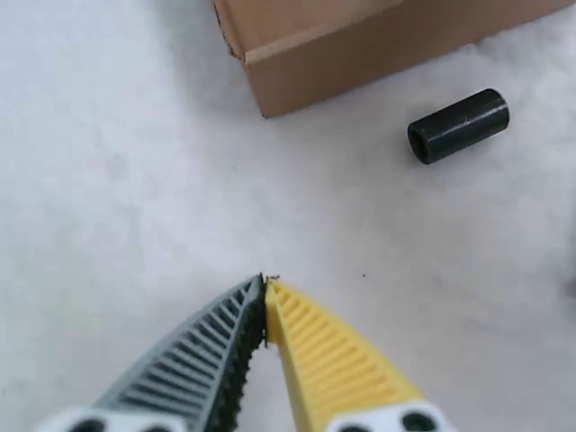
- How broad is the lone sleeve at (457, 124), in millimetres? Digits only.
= 18
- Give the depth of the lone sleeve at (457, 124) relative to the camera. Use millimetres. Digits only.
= 157
